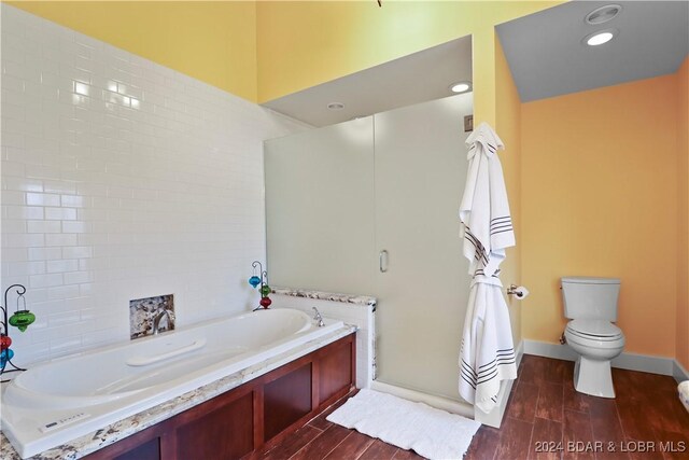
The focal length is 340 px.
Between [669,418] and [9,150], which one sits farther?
[669,418]

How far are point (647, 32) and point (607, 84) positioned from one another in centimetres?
78

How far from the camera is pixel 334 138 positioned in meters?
2.71

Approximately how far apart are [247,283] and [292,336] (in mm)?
1047

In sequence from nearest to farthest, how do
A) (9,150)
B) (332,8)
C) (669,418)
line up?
1. (9,150)
2. (669,418)
3. (332,8)

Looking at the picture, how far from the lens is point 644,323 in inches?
109

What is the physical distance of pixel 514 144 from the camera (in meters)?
2.70

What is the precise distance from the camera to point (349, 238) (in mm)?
2662

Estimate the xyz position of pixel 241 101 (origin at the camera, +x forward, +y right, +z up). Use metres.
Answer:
(2.94, -0.89, 1.11)

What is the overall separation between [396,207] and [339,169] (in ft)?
1.93

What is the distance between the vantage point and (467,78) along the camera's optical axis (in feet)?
8.46

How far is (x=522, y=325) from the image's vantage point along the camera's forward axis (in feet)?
10.6

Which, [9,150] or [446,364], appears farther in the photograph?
[446,364]

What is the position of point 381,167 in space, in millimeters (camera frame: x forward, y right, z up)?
(2471, 270, 454)

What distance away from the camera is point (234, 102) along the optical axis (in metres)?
2.88

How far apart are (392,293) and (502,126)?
52.8 inches

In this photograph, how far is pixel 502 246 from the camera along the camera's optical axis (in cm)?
181

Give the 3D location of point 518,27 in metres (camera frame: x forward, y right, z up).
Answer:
(2.01, 1.03, 1.20)

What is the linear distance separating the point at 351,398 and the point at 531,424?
1.11 m

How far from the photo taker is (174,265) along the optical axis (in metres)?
2.44

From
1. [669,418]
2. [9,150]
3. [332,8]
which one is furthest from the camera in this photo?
[332,8]

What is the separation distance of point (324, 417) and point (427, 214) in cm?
145

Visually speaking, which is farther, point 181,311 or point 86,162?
point 181,311
